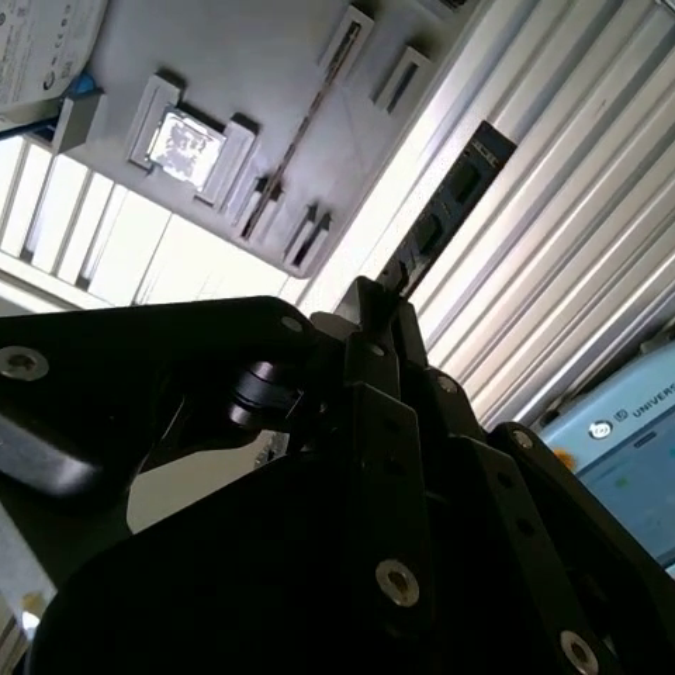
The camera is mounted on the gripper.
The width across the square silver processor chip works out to 3.6 centimeters.
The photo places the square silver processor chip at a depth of 32.4 centimeters.
